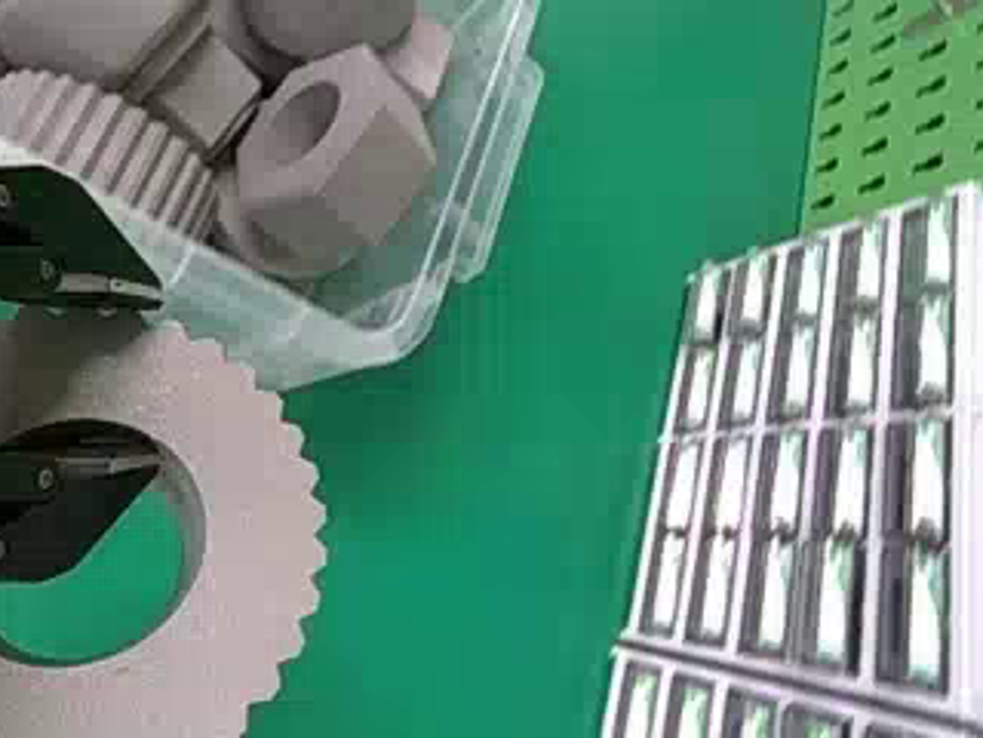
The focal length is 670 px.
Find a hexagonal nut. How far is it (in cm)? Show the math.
Location: (336, 152)
Opposite edges: (274, 235), (396, 85)
Size in pixels = sqrt((396 - 274)**2 + (235 - 85)**2) = 193 px
Physical size ~ 9.1 cm
Distance from the camera = focal length * physical size / size in pixels = 670 * 9.1 / 193 = 31.6 cm
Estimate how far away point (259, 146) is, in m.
0.326
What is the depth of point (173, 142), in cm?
28.1
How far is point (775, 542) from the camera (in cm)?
43.0
